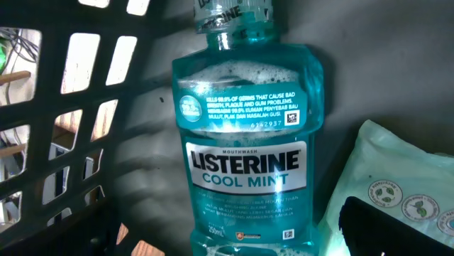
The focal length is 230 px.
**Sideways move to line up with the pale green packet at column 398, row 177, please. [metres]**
0.085 m to the right

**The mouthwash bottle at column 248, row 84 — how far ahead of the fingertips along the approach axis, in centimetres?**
About 1.5 cm

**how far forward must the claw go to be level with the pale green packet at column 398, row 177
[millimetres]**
About 20 mm

